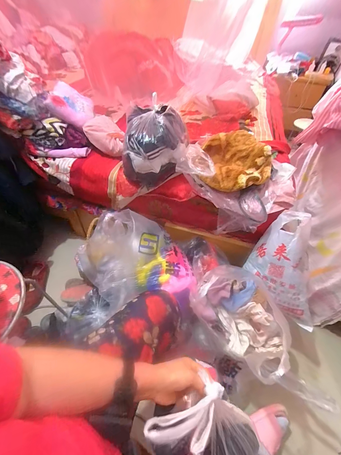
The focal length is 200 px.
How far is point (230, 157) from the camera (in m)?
0.66
